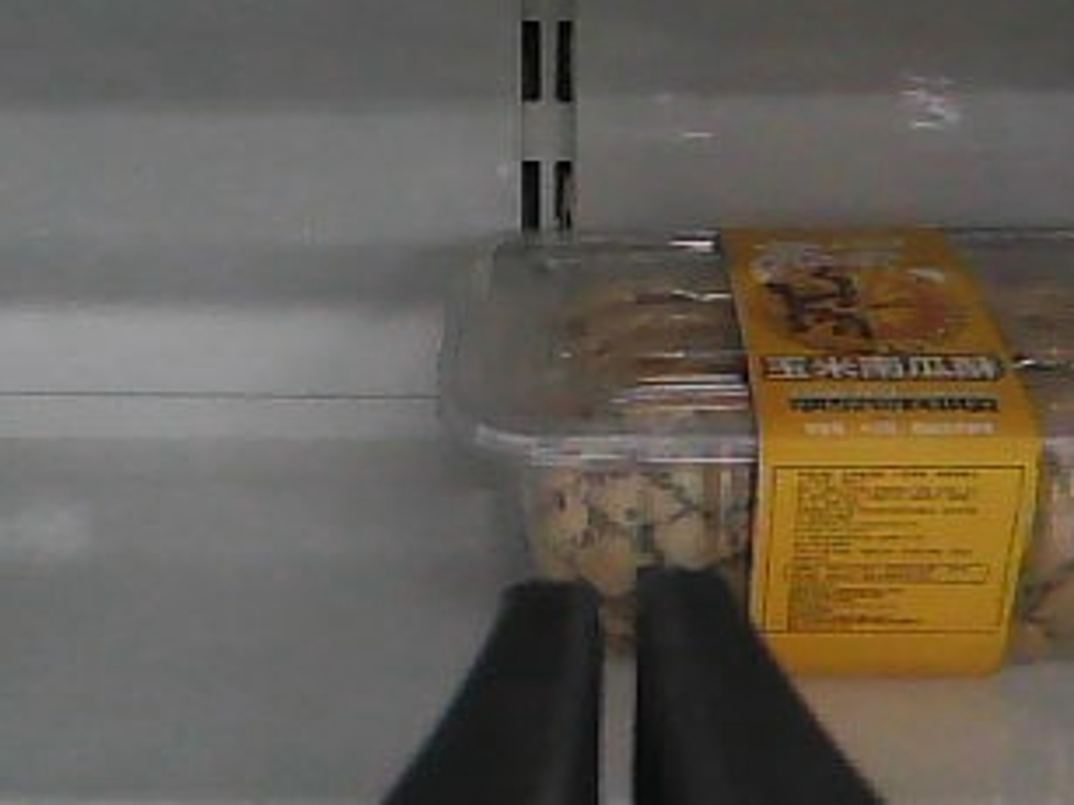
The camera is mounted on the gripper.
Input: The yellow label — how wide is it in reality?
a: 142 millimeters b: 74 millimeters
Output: b
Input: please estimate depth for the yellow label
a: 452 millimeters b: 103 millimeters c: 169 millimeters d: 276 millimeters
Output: a
